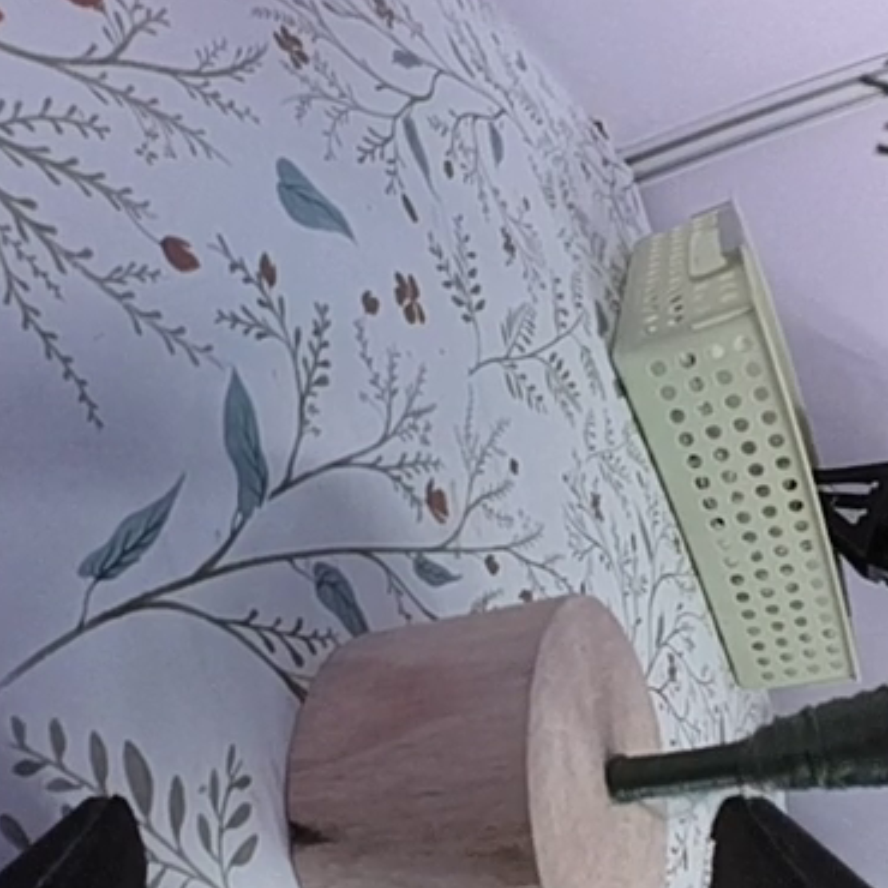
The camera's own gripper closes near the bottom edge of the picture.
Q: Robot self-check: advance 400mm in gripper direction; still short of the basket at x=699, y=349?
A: no
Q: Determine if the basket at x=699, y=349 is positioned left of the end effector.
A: no
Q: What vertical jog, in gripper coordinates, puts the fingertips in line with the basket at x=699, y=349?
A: 44mm down
